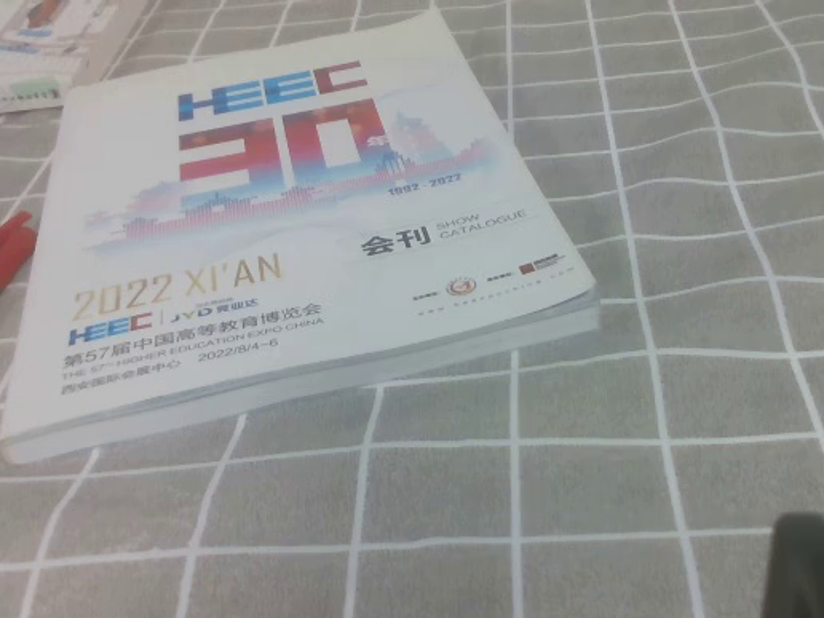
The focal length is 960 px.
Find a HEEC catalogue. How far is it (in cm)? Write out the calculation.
Pixel: (294, 241)
Opposite edges: (29, 280), (525, 167)
Size in the image = sqrt((525 - 29)**2 + (280 - 167)**2) = 509 px
Physical size ~ 20.1 cm
Distance = focal length * physical size / size in the image = 960 * 20.1 / 509 = 37.9 cm
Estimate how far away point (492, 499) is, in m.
0.28
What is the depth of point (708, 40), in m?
0.49
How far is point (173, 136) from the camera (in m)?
0.44
